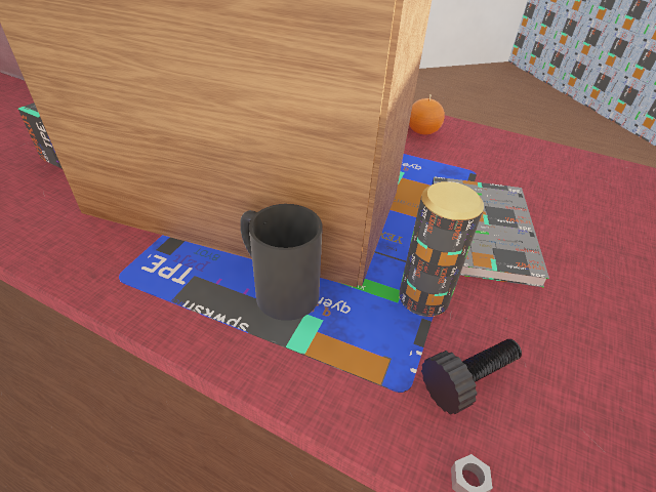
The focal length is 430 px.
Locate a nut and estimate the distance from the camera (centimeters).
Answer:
(474,467), 32.6 centimeters

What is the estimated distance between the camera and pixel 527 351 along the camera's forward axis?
417mm

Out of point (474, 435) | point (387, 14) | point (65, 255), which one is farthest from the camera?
point (65, 255)

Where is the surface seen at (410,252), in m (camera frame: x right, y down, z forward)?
(0.078, 0.006, 0.408)

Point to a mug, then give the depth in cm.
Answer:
(284, 268), 37.9 cm

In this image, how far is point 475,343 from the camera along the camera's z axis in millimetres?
420

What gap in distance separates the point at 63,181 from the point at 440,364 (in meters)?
0.545

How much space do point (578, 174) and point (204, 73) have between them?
0.579 metres

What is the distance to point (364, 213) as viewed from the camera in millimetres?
399

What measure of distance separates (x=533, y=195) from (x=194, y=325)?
49.3 cm

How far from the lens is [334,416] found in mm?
359

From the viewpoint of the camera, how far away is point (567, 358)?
0.413 metres

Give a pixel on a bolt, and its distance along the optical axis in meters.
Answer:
(457, 378), 0.339 meters

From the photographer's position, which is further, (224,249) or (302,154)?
(224,249)

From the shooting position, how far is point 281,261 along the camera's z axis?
0.374 metres

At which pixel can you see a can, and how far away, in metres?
[439, 246], 0.373 metres

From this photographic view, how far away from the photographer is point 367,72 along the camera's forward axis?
0.316 m

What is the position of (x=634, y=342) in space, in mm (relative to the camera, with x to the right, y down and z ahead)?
(307, 97, 430)

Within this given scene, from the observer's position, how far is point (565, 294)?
0.475 metres

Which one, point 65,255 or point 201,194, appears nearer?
point 201,194

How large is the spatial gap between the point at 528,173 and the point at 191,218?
50.1 centimetres
